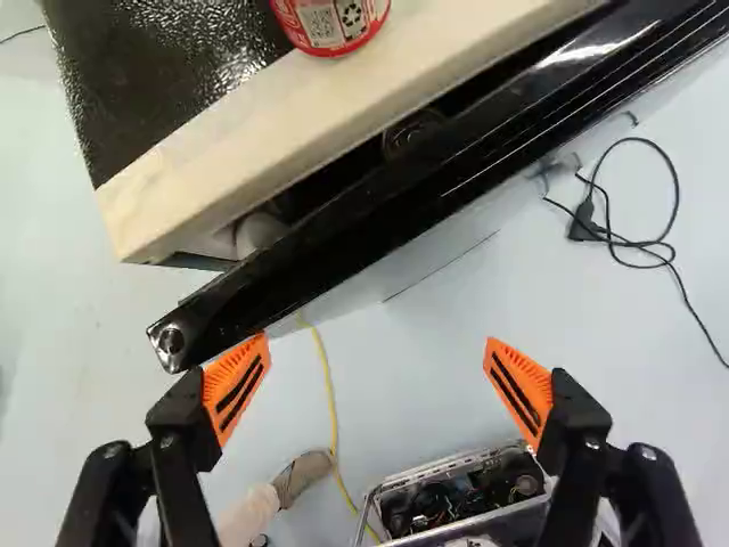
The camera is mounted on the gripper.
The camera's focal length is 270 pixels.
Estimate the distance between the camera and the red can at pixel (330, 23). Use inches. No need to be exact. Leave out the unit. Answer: 5
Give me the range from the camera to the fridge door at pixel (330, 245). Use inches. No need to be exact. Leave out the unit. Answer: 6
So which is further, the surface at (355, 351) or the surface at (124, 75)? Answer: surface at (355, 351)
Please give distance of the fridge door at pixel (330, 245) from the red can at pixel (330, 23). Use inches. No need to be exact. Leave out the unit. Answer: 4
